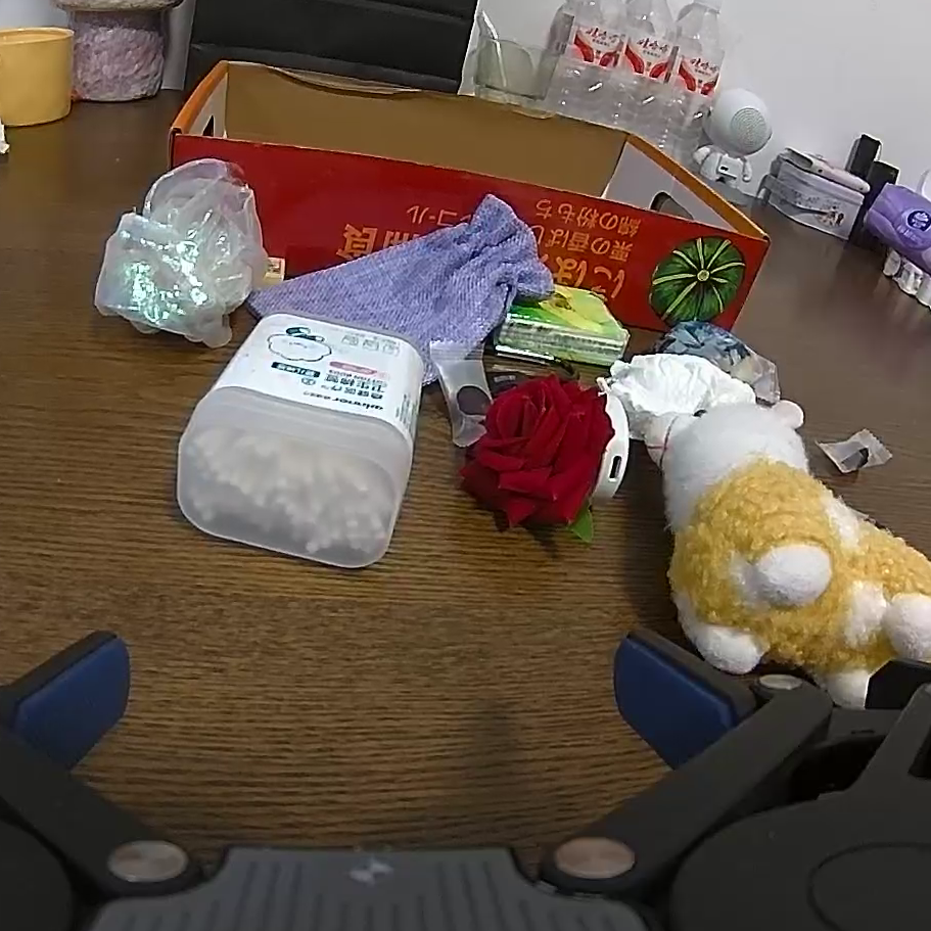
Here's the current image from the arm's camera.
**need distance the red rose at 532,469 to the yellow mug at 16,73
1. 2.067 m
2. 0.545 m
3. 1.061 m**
2.

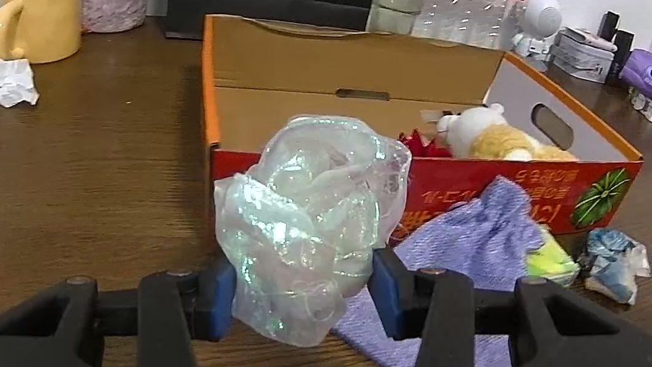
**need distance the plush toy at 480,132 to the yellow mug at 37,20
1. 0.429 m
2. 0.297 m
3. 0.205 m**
1.

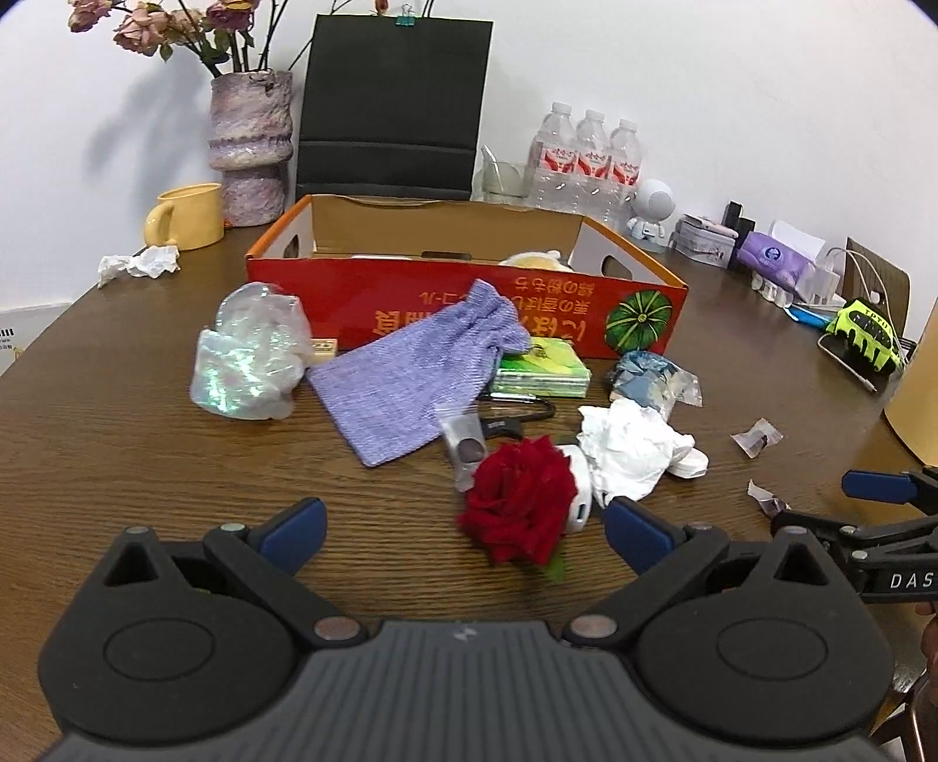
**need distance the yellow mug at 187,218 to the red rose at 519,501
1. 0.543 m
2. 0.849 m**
1.

